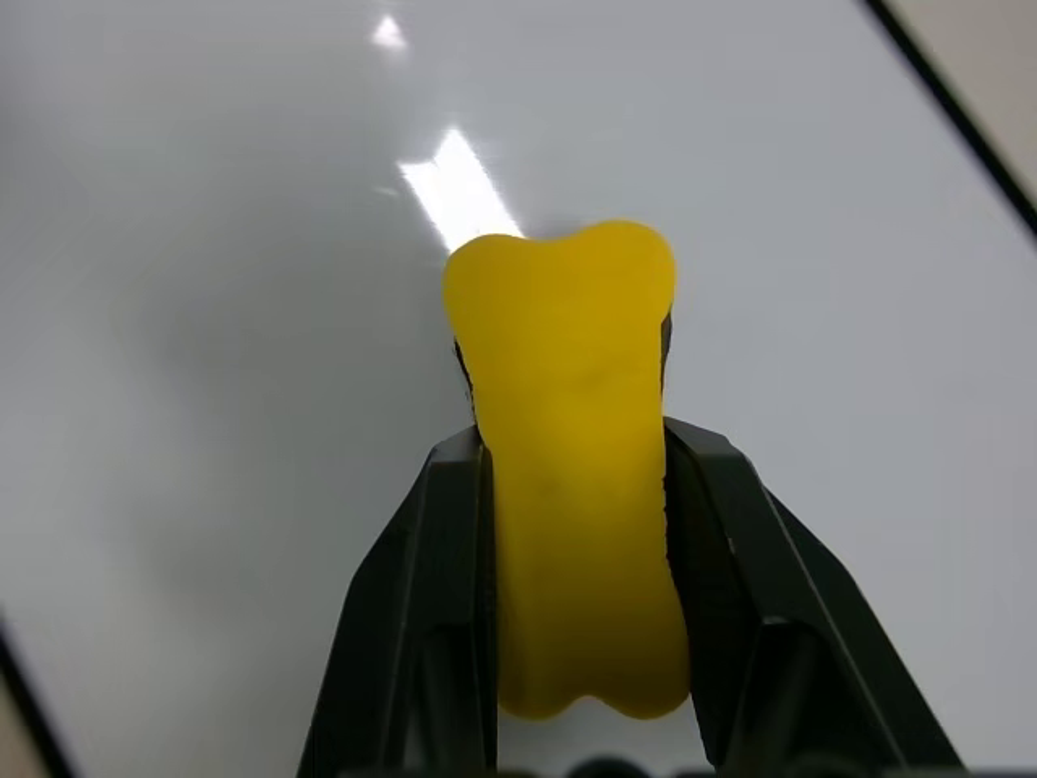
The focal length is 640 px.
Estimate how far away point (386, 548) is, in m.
0.071
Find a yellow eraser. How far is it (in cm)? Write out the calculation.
Position in the image: (556, 320)
Endpoints: (557, 240), (574, 699)
Apparent size = √((574 − 557)² + (699 − 240)²) = 459 px
Physical size ≈ 6.3 cm
Depth = focal length × physical size ÷ apparent size = 640 × 6.3 ÷ 459 = 8.8 cm
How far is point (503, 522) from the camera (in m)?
0.081
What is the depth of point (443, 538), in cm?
6.7
